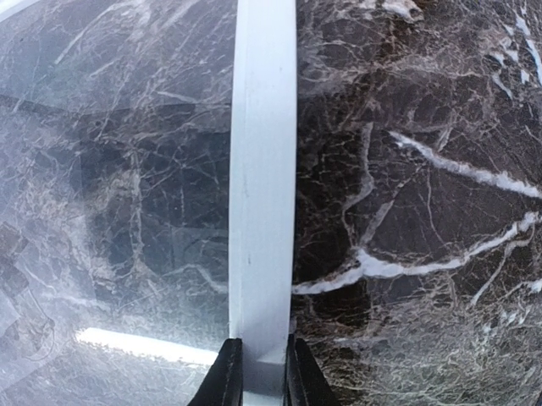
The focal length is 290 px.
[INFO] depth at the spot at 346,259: 97 millimeters
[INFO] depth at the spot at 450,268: 93 millimeters
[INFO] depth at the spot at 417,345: 96 millimeters
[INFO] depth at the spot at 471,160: 89 millimeters
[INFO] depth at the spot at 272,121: 81 millimeters
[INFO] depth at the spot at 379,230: 95 millimeters
